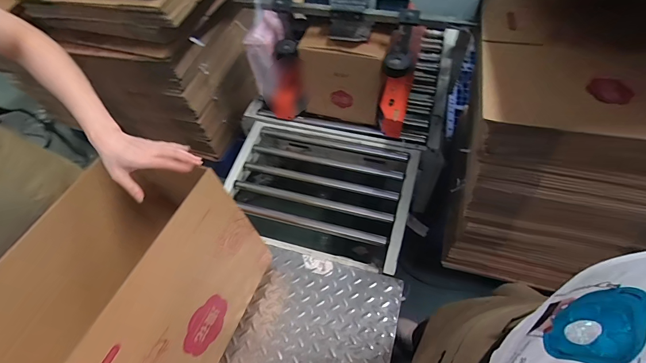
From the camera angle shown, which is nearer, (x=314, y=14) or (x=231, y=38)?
(x=314, y=14)

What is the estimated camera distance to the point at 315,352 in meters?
0.806

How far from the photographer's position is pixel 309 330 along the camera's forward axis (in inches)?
33.07

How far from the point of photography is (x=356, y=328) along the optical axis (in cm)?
83.1

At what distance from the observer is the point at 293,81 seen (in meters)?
1.107

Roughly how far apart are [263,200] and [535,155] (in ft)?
2.430

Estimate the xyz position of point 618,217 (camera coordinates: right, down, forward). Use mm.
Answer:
(689, 85, 770)

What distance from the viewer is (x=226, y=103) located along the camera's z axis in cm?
150.4

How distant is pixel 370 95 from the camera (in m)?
1.118

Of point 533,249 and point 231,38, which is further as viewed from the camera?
point 231,38

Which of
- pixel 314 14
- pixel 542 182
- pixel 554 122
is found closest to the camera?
pixel 554 122

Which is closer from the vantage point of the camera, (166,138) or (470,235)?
(470,235)

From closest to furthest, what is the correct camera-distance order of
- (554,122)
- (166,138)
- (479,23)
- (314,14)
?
1. (554,122)
2. (479,23)
3. (314,14)
4. (166,138)

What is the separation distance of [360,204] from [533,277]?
0.662 m

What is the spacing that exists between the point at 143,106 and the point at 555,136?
54.39 inches

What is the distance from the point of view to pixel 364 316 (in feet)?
2.788

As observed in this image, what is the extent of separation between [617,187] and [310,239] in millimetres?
1021

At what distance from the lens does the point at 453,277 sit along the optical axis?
1.299 m

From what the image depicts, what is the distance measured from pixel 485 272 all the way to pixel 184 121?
1.304 metres

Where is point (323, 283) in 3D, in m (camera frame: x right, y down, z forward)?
(0.001, 0.279, 0.904)

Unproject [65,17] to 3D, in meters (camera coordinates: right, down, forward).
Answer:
(-0.799, -0.509, 1.024)

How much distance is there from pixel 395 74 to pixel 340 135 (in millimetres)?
293

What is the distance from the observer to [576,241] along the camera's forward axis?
0.918 metres
